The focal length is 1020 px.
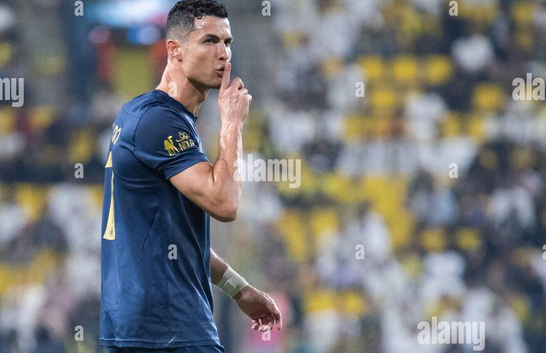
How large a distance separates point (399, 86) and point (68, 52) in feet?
11.8

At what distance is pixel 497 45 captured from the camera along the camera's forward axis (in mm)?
11215

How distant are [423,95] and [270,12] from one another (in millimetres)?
1898

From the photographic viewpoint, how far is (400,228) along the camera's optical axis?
10139 millimetres

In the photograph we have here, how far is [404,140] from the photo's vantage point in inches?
414

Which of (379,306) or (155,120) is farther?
(379,306)

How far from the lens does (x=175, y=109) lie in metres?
3.84

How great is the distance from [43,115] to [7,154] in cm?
57

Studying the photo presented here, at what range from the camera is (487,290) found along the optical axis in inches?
386

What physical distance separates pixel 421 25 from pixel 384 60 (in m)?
0.61

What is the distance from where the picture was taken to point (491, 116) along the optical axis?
35.4 feet

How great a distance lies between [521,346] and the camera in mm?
9479

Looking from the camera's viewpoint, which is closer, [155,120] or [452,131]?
[155,120]

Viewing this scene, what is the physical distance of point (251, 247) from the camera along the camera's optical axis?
32.3 ft

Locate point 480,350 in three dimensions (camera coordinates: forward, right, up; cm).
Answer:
(928, 190, -159)

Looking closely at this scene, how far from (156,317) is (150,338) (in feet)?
0.27

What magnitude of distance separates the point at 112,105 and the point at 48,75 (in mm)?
862

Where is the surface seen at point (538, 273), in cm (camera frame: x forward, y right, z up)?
(995, 259, -94)

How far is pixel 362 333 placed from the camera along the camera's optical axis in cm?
940

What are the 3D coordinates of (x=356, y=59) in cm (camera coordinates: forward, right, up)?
(1109, 91, 127)

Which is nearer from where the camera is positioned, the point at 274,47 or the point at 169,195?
the point at 169,195
